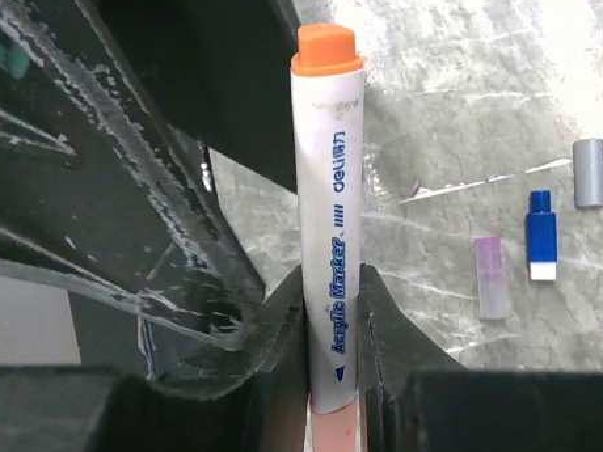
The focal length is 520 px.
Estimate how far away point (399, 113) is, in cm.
26.8
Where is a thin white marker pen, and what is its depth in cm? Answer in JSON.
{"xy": [327, 68], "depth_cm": 8.5}
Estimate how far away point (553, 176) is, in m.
0.244
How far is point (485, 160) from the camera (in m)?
0.254
